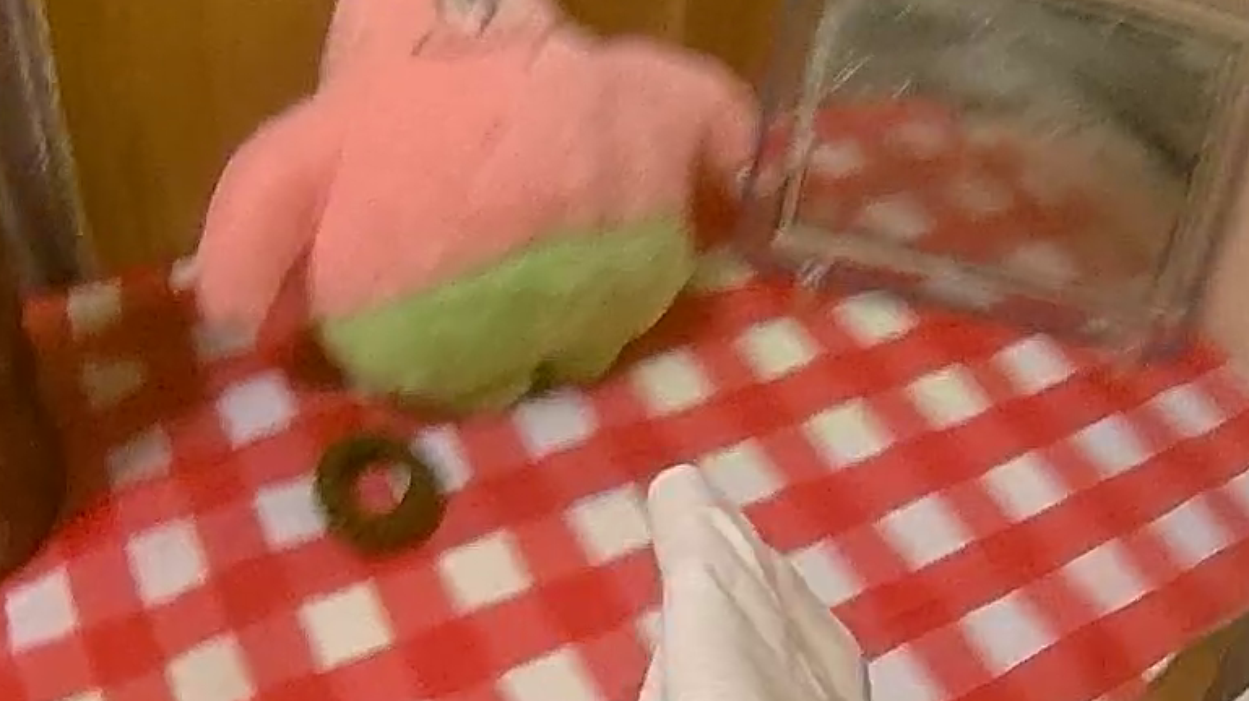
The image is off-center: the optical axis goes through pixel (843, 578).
Prompt: Report the vector from the camera to the plush toy as three numbers in mm, with axes x right, y down, z forward.
Response: (-107, -114, 390)

